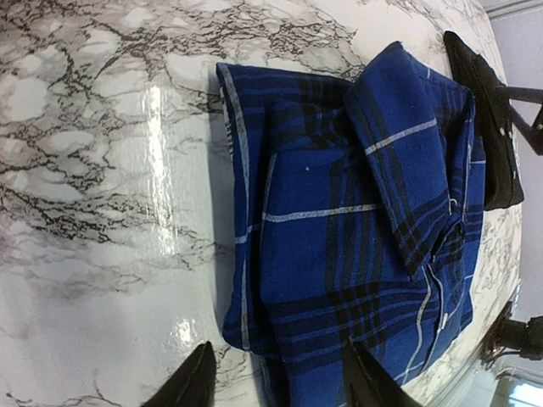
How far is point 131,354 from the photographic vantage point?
0.383 ft

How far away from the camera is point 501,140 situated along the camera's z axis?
1.024ft

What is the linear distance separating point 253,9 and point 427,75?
0.424ft

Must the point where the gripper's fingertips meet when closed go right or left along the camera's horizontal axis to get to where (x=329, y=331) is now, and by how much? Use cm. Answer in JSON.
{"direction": "right", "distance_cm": 2.6}

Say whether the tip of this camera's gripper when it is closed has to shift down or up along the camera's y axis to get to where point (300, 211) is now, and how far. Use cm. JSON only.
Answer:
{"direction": "up", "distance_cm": 5.2}

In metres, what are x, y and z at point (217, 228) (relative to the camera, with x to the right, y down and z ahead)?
(-0.030, 0.010, 0.141)

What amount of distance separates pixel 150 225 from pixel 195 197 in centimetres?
2.5

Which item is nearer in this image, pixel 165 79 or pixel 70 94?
pixel 70 94

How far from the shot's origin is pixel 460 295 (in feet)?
0.677

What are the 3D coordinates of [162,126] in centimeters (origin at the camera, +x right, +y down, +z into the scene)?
(-5.4, -3.9, 12.5)

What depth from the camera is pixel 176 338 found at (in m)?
0.129

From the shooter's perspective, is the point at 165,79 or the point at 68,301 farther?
the point at 165,79

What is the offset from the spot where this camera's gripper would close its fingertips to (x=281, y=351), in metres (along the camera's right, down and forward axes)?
(0.001, 0.016, 0.035)

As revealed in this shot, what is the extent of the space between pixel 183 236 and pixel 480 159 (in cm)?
27.1

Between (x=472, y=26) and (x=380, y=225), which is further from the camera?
(x=472, y=26)

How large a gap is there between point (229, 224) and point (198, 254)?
0.022m

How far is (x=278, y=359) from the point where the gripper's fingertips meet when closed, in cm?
5.1

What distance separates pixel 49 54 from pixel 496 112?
1.544 feet

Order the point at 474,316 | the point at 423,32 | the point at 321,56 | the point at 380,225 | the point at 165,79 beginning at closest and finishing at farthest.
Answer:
1. the point at 165,79
2. the point at 380,225
3. the point at 321,56
4. the point at 423,32
5. the point at 474,316

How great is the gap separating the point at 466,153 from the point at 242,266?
18.6 cm

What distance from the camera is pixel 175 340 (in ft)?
0.422

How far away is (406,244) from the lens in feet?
0.465

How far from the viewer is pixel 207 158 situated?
0.450 feet

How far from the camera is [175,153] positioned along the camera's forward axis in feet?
0.421

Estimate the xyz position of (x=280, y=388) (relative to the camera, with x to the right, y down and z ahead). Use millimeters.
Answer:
(2, 104, 144)

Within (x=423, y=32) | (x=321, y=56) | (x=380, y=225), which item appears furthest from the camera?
(x=423, y=32)

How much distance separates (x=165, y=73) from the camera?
123mm
